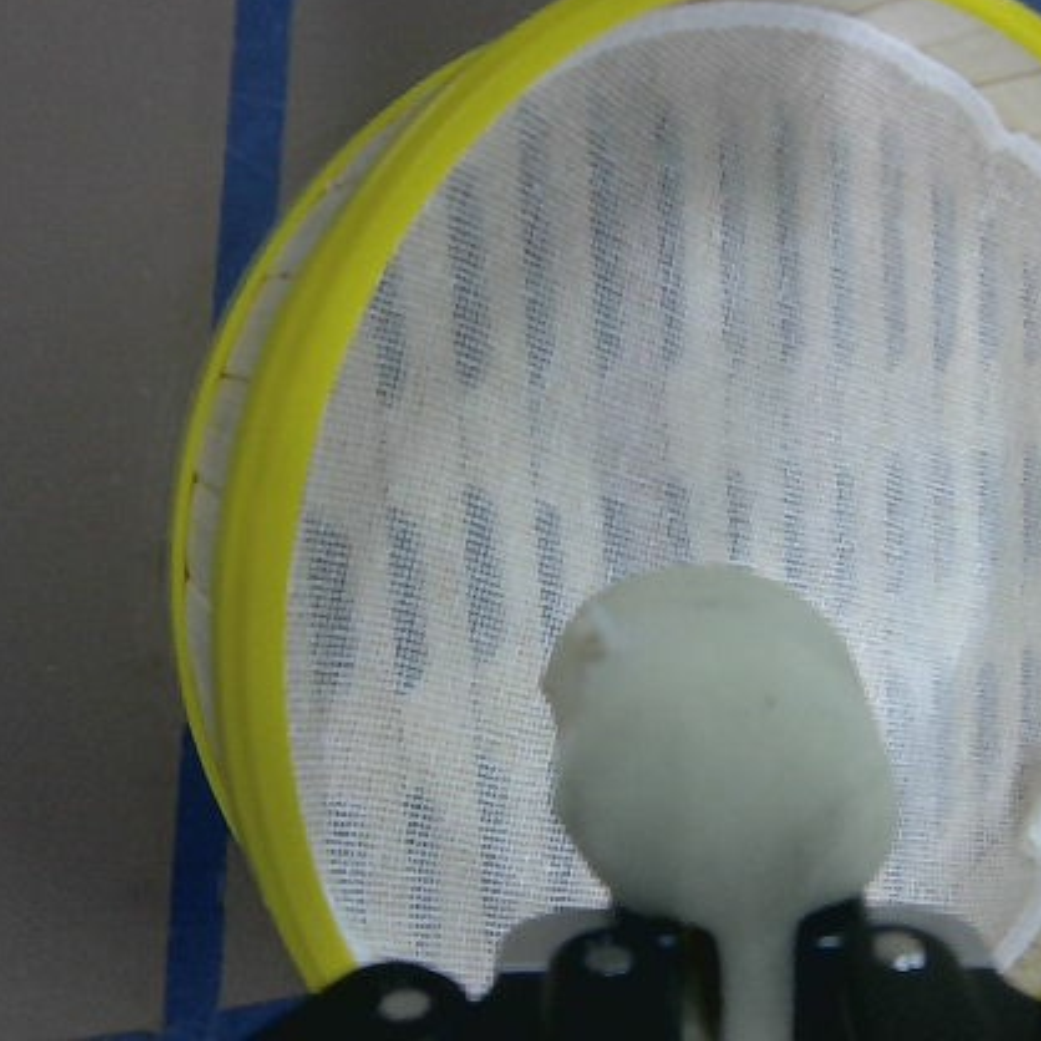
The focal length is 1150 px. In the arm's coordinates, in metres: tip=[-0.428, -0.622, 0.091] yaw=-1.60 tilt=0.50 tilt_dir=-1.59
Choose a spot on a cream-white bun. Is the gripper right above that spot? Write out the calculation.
Cream-white bun: pixel (713, 753)
Going straight down, the gripper lands at: (549, 736)
Gap right in the picture ≈ -0.013 m, ignoring height (the point only appears right of the landing spot because of the viewpoint)
Gap up in the picture ≈ 0.024 m
Picture right, in the arm's axes = (cos(yaw), sin(yaw)) = (cos(-1.60), sin(-1.60)) = (-0.029, -1.000)
Picture up, in the arm's axes = (-sin(yaw), cos(yaw)) = (1.000, -0.029)
Move = gap right × picture right + gap up × picture up = -0.013 × (-0.029, -1.000) + 0.024 × (1.000, -0.029) = (0.024, 0.012) m
Goal = tip + move = (-0.428, -0.622) + (0.024, 0.012) = (-0.404, -0.610) m
Distance to move = √(0.024² + 0.012²) = 0.027 m
Lined up (within 0.02 m)? 0.027 ≥ 0.02, so no
